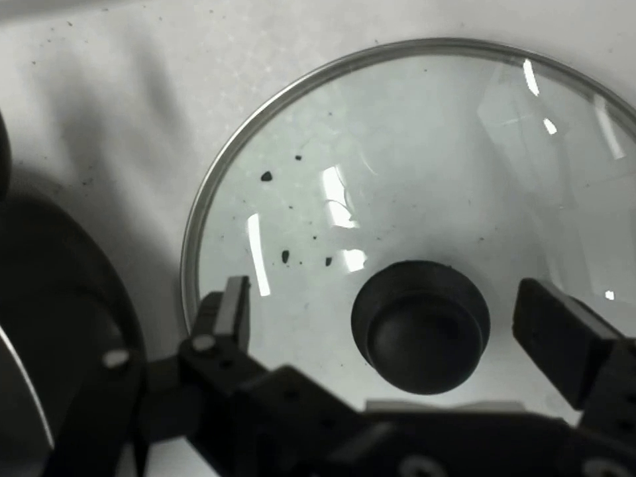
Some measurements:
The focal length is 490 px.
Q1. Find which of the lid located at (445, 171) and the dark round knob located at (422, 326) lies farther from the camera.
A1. the lid

